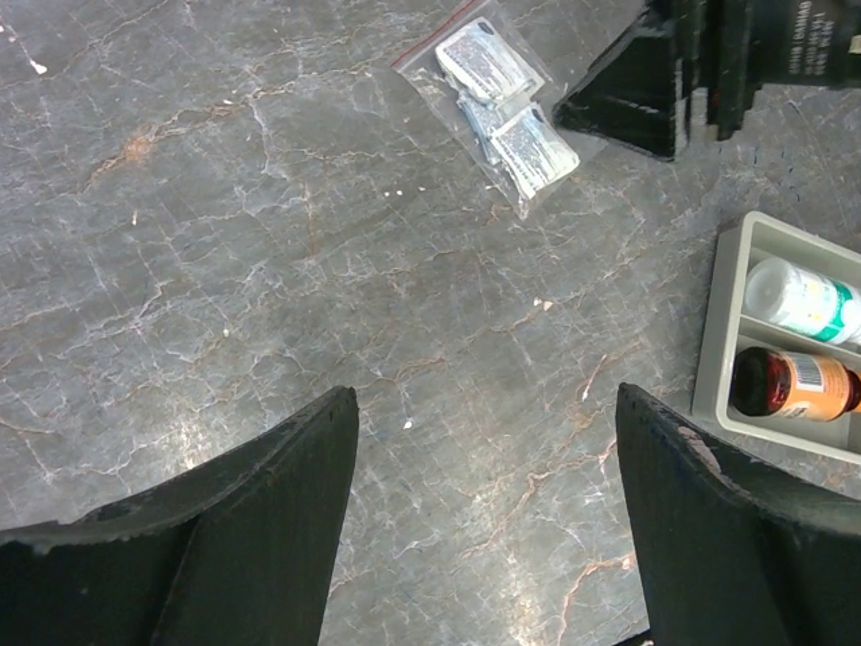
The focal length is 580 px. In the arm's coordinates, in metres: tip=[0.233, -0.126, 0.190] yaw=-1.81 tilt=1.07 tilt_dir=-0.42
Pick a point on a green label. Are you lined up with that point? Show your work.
Green label: pixel (833, 329)
Spot straight below the gripper: (385, 409)
Error right in the image ~ 0.286 m
Error up in the image ~ 0.050 m
Image right, in the arm's axes = (cos(yaw), sin(yaw)) = (cos(-1.81), sin(-1.81)) = (-0.237, -0.972)
Image up, in the arm's axes = (-sin(yaw), cos(yaw)) = (0.972, -0.237)
Move = error right * image right + error up * image up = 0.286 * (-0.237, -0.972) + 0.050 * (0.972, -0.237) = (-0.019, -0.290) m
Target = tip + move = (0.233, -0.126) + (-0.019, -0.290) = (0.214, -0.416) m
Distance to move = sqrt((-0.019)**2 + (-0.290)**2) = 0.291 m
Lined up (within 0.02 m)? 0.291 >= 0.02, so no
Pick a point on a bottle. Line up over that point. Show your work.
Bottle: pixel (790, 384)
Spot straight below the gripper: (385, 409)
Error right in the image ~ 0.242 m
Error up in the image ~ 0.014 m
Image right, in the arm's axes = (cos(yaw), sin(yaw)) = (cos(-1.81), sin(-1.81)) = (-0.237, -0.972)
Image up, in the arm's axes = (-sin(yaw), cos(yaw)) = (0.972, -0.237)
Move = error right * image right + error up * image up = 0.242 * (-0.237, -0.972) + 0.014 * (0.972, -0.237) = (-0.044, -0.239) m
Target = tip + move = (0.233, -0.126) + (-0.044, -0.239) = (0.189, -0.365) m
Distance to move = sqrt((-0.044)**2 + (-0.239)**2) = 0.243 m
Lined up before the move (within 0.02 m)? 0.243 >= 0.02, so no
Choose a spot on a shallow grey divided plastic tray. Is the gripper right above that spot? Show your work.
Shallow grey divided plastic tray: pixel (853, 438)
Spot straight below the gripper: (385, 409)
Error right in the image ~ 0.340 m
Error up in the image ~ -0.022 m
Image right, in the arm's axes = (cos(yaw), sin(yaw)) = (cos(-1.81), sin(-1.81)) = (-0.237, -0.972)
Image up, in the arm's axes = (-sin(yaw), cos(yaw)) = (0.972, -0.237)
Move = error right * image right + error up * image up = 0.340 * (-0.237, -0.972) + (-0.022) * (0.972, -0.237) = (-0.102, -0.325) m
Target = tip + move = (0.233, -0.126) + (-0.102, -0.325) = (0.131, -0.451) m
Distance to move = sqrt((-0.102)**2 + (-0.325)**2) = 0.341 m
Lined up (within 0.02 m)? 0.341 >= 0.02, so no
